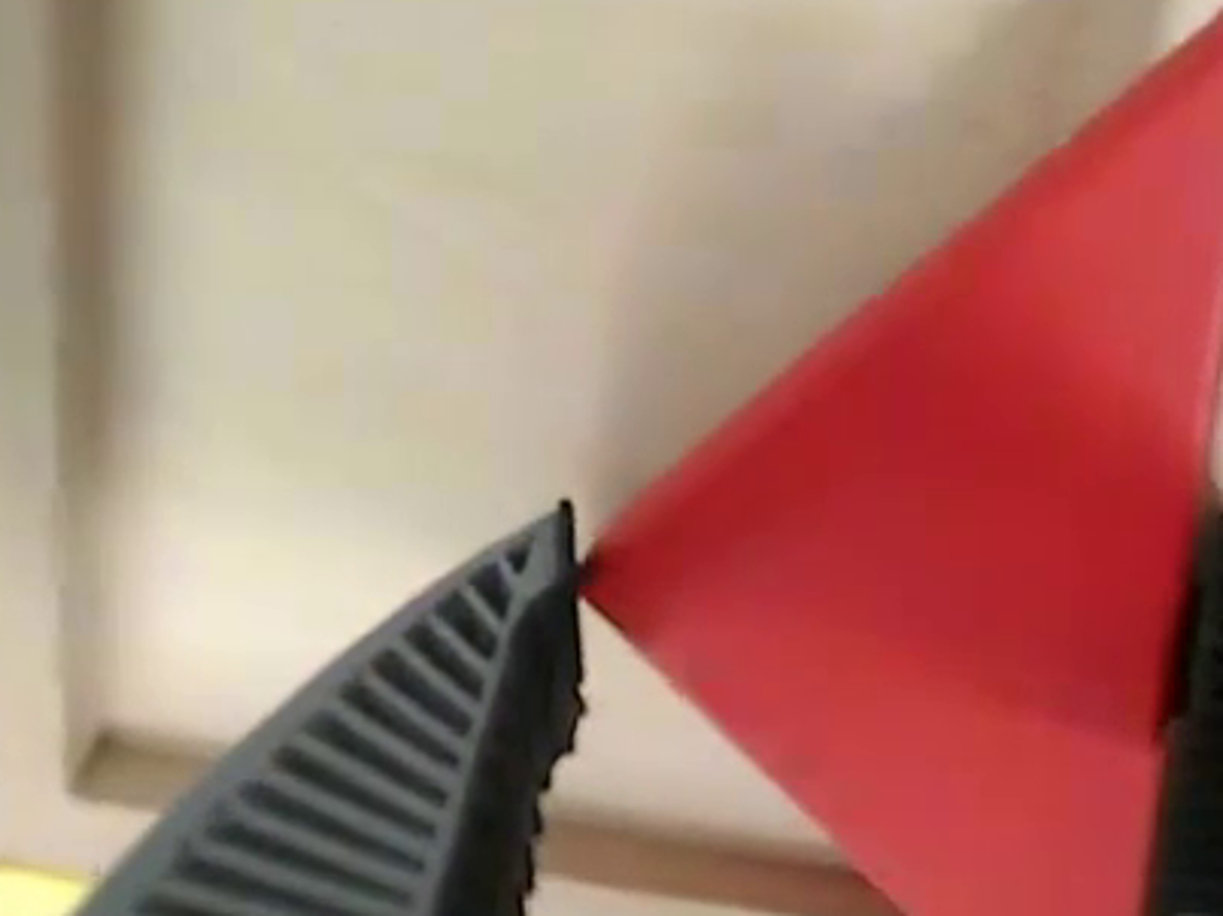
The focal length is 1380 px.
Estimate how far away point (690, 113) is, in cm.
10.3
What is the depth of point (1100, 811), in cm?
11.6
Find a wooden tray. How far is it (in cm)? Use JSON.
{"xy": [450, 59], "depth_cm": 10.2}
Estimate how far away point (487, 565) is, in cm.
10.7
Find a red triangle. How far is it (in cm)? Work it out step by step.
Position in the image: (908, 574)
Edges: (695, 451), (1192, 530)
Apparent size = √((1192 - 695)² + (530 - 451)²) = 503 px
Physical size ≈ 3.8 cm
Depth = focal length · physical size / apparent size = 1380 · 3.8 / 503 = 10.4 cm
